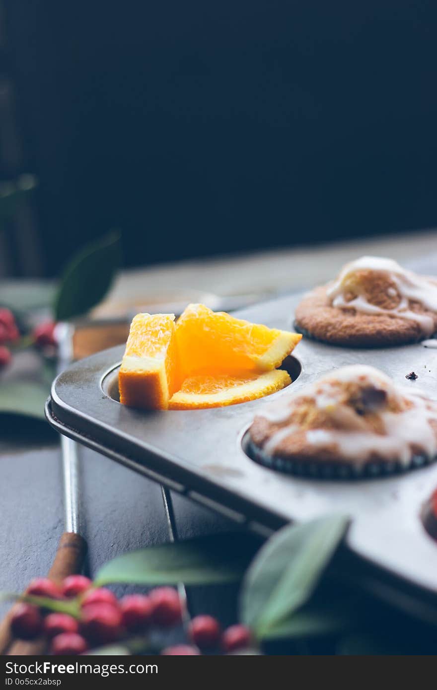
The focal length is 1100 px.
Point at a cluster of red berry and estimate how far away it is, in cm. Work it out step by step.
Pixel: (116, 618)
Endpoints: (14, 610), (249, 633)
Size in the image = √((249 − 14)² + (633 − 610)²) = 236 px
True size ≈ 7.3 cm
Depth = focal length × true size / size in the image = 1100 × 7.3 / 236 = 34.0 cm
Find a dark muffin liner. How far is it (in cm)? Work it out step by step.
Pixel: (331, 466)
Endpoints: (246, 452), (433, 461)
Size in the image = √((433 − 246)² + (461 − 452)²) = 187 px
True size ≈ 6.2 cm
Depth = focal length × true size / size in the image = 1100 × 6.2 / 187 = 36.5 cm
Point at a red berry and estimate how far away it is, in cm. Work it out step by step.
Pixel: (102, 622)
Endpoints: (82, 610), (120, 634)
Size in the image = √((120 − 82)² + (634 − 610)²) = 45 px
True size ≈ 1.4 cm
Depth = focal length × true size / size in the image = 1100 × 1.4 / 45 = 34.2 cm
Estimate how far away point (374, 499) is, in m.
0.348
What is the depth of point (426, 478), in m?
0.359
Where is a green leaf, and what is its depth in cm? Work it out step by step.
Pixel: (183, 562)
Endpoints: (97, 575), (254, 551)
Size in the image = √((254 − 97)² + (575 − 551)²) = 159 px
True size ≈ 5.3 cm
Depth = focal length × true size / size in the image = 1100 × 5.3 / 159 = 36.7 cm
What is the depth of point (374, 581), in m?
0.320
